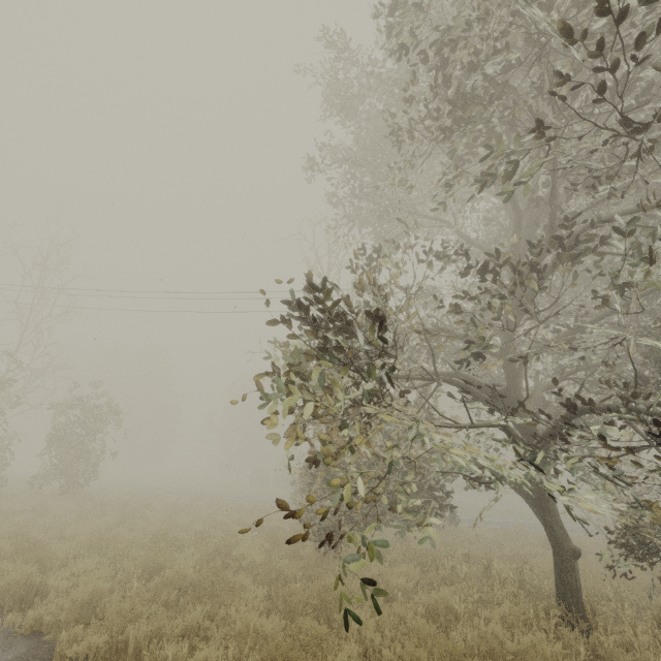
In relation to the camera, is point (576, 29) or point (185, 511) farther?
point (185, 511)

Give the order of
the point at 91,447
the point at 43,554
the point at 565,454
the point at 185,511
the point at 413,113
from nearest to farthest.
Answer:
the point at 565,454 < the point at 43,554 < the point at 413,113 < the point at 185,511 < the point at 91,447

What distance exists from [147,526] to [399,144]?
12429 millimetres

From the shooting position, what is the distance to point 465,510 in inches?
1111

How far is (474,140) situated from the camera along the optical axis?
227 inches

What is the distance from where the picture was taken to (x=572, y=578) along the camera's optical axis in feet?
19.4

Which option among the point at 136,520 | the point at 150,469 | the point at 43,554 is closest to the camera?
the point at 43,554

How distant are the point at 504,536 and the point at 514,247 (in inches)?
534

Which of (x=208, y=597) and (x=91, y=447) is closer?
(x=208, y=597)

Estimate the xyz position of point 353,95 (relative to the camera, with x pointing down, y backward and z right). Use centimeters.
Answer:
(-697, -980, 69)

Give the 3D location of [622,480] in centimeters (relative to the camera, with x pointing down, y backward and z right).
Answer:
(184, -405, 358)

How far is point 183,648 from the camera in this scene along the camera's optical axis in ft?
13.1

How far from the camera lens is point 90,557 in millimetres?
7223

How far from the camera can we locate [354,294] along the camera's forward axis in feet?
52.7

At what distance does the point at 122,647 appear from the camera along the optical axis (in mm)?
4348

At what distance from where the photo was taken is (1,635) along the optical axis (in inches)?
185

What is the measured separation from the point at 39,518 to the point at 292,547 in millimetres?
8616

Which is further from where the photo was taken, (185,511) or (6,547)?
(185,511)

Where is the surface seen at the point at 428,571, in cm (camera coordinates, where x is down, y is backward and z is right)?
(621, -851, 251)

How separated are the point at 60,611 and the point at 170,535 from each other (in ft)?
14.1

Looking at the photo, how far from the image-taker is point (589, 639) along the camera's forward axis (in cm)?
525

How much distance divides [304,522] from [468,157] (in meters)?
10.4
